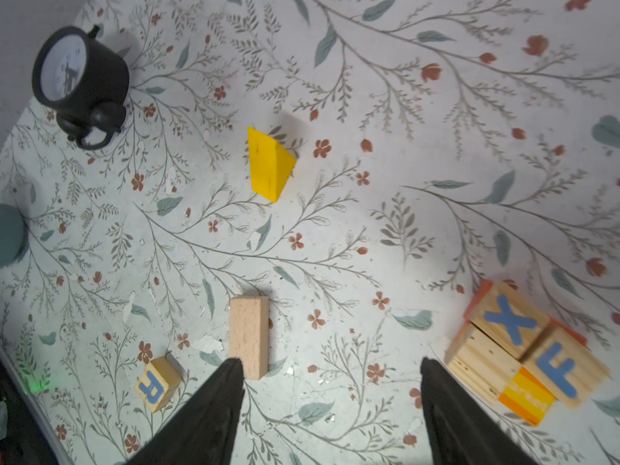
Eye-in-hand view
**Question:** To move the black alarm clock to the centre of the picture, should it be slid right or left?
**Answer:** right

**Question:** If the tan block at (248, 334) and the black alarm clock are sorted by x with reverse=False, which ends up last, the tan block at (248, 334) or the black alarm clock?
**Answer:** the tan block

**Question:** Suppose you tipped the photo onto its side so its top edge faced right. Which of the black alarm clock or the tan block at (248, 334) would sit nearer the left edge?
**Answer:** the tan block

